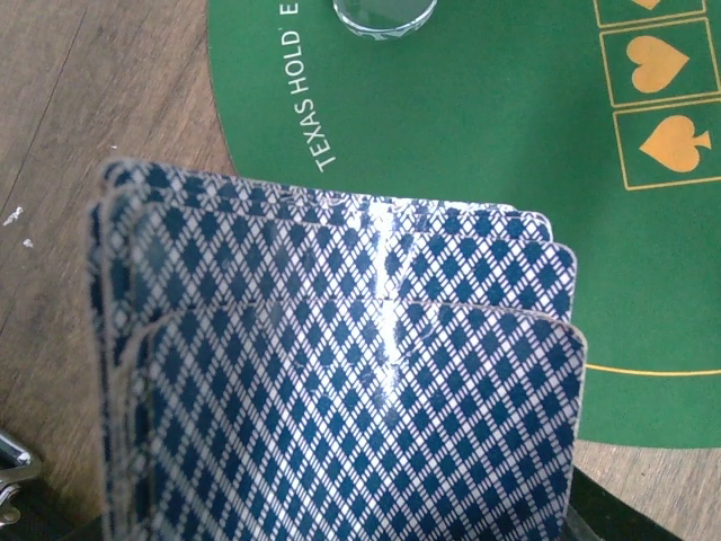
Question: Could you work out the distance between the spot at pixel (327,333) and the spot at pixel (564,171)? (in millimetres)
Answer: 211 millimetres.

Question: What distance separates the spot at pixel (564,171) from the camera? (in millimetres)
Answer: 231 millimetres.

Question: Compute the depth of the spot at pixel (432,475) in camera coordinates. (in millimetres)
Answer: 62 millimetres.

